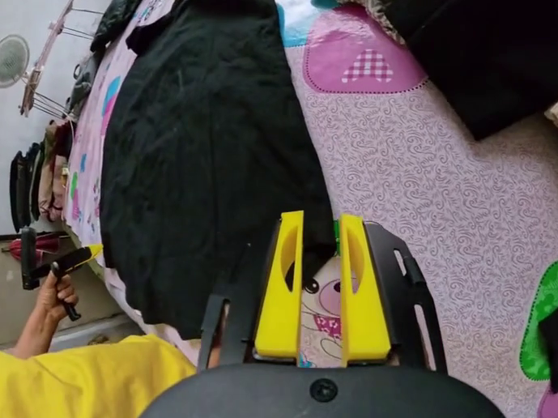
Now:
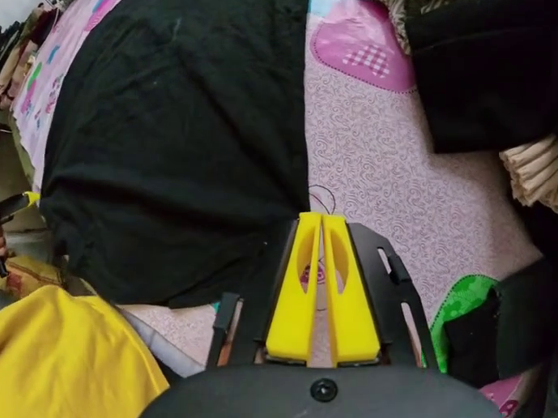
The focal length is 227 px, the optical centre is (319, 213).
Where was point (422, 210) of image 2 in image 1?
[484, 210]
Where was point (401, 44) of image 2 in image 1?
[392, 36]
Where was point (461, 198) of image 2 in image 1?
[521, 179]
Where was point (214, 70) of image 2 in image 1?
[225, 139]
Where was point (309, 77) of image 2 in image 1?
[316, 111]
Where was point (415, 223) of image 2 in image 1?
[480, 228]
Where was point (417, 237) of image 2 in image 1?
[487, 242]
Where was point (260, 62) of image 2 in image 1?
[264, 116]
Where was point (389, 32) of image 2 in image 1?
[376, 30]
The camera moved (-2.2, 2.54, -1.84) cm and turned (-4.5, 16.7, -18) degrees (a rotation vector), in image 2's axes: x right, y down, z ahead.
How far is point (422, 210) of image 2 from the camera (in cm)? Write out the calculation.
In image 1: (484, 210)
Lens distortion: too large to triangulate
Estimated depth ~ 25.3 cm
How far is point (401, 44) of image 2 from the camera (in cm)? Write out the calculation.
In image 1: (392, 36)
Lens distortion: too large to triangulate
Estimated depth ~ 24.5 cm
